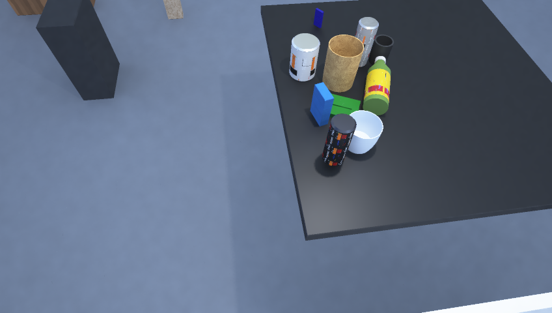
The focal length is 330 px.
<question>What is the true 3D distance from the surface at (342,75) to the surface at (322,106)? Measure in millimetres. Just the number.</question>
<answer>132</answer>
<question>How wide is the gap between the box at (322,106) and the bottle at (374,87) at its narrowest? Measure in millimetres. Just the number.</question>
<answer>99</answer>
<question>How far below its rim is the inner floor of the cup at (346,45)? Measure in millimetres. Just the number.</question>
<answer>119</answer>
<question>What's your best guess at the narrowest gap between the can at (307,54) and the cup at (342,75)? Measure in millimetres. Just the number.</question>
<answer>22</answer>
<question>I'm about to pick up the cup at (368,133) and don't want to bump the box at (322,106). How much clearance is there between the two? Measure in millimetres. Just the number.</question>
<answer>48</answer>
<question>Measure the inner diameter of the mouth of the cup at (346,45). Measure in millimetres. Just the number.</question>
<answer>86</answer>
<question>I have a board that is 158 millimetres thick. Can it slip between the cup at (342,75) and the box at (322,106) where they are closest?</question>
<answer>No.</answer>
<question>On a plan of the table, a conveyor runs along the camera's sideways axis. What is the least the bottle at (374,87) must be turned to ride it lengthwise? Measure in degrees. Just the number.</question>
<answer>76</answer>
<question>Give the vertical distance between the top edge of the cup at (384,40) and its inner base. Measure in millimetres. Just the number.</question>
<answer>71</answer>
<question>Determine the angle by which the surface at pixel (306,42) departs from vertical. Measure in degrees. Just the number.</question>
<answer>90</answer>
